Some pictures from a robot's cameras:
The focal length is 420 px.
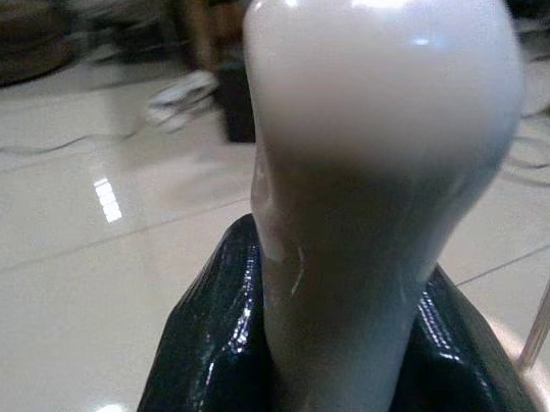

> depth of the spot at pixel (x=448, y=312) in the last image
6.1 cm.
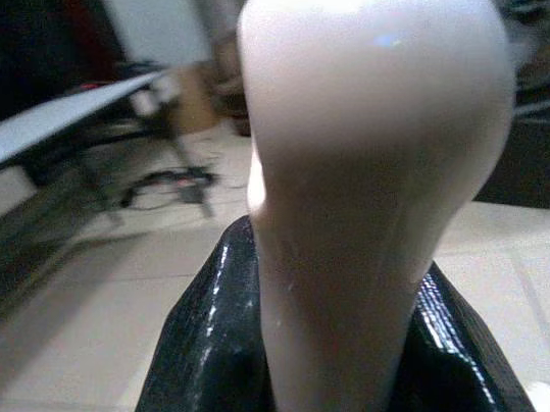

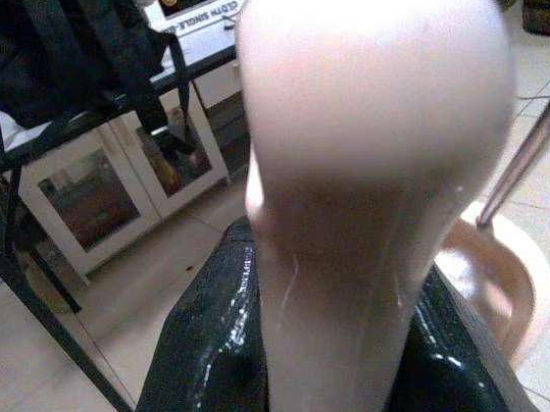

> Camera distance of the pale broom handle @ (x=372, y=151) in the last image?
5.1 cm.
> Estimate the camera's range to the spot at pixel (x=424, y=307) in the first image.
6.1 cm.
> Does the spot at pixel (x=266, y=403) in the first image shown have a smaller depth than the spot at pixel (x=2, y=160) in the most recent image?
Yes.
